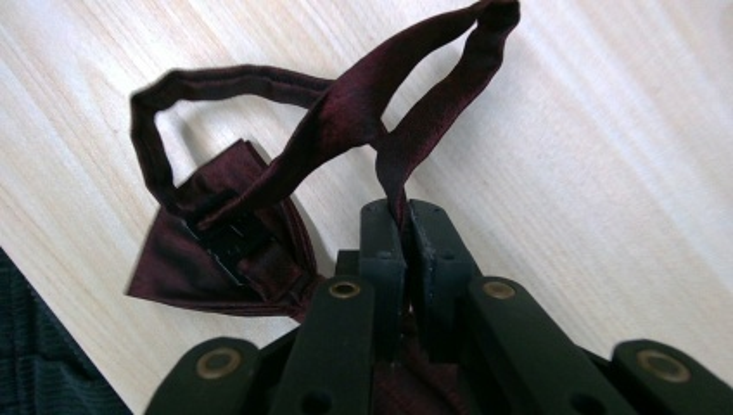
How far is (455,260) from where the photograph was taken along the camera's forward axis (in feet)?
0.248

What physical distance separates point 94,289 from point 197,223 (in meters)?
0.066

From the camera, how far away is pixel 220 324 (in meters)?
0.115

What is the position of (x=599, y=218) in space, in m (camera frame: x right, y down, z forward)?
(0.079, 0.004, 0.126)

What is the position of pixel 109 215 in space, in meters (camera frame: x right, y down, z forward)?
(-0.091, 0.003, 0.133)

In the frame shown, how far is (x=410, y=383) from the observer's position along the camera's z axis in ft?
0.388

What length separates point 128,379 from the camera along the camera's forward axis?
0.441 ft

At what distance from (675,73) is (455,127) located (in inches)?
2.93

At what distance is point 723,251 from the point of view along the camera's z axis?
12.5cm

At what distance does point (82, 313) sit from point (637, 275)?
195mm

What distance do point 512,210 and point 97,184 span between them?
146mm

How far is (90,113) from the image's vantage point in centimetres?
13.2

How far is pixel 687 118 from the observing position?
0.407 ft

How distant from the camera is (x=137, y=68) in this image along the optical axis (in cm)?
13.1

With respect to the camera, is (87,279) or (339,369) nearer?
(339,369)

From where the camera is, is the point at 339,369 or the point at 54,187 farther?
the point at 54,187

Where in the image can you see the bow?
[220, 260]
